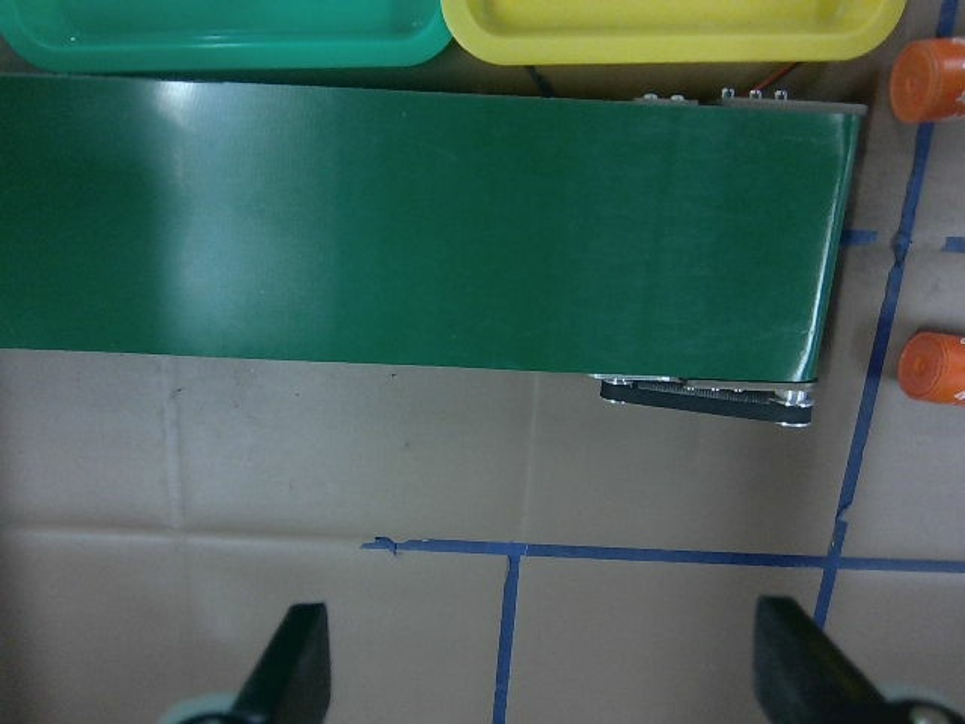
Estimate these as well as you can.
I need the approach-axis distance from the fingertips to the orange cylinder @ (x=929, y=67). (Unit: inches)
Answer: About 10.0in.
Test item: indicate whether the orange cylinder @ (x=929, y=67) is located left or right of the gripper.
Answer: Confirmed: right.
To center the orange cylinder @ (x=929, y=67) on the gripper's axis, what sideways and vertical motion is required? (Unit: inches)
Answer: It's 9.5in right and 8.1in up in the gripper's frame.
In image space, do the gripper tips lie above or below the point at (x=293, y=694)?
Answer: In the camera image, the gripper tips are above the point at (x=293, y=694).
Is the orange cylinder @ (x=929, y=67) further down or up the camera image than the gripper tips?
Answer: In the camera image, the orange cylinder @ (x=929, y=67) appears further up.
